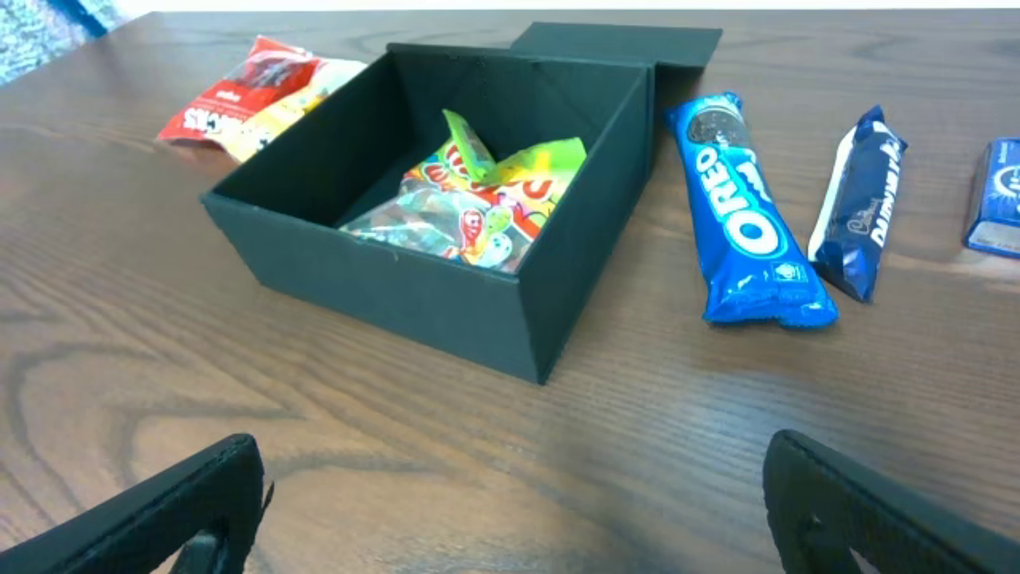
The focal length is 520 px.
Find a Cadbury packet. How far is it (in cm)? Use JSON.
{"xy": [851, 230], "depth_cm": 26.1}
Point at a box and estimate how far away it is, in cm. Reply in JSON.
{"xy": [993, 220], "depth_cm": 25.9}
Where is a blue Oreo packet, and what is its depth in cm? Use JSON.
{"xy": [767, 287], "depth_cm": 24.0}
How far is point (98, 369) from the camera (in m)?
0.314
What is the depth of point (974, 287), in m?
0.256
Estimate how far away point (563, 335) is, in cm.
26.9
